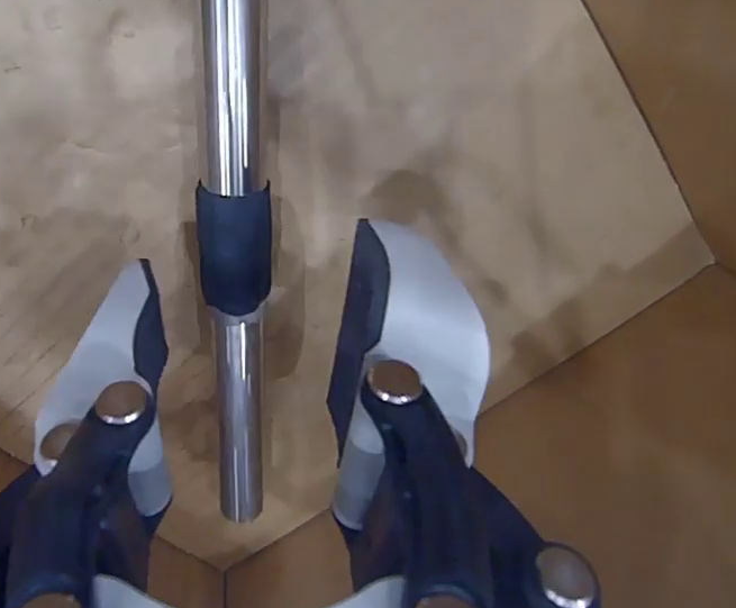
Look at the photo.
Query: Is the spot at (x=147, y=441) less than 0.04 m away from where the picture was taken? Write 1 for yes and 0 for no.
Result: 0
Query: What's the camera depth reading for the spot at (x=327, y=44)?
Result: about 0.138 m
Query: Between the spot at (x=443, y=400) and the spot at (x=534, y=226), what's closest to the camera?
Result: the spot at (x=443, y=400)
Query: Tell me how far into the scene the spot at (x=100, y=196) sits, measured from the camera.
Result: about 0.143 m
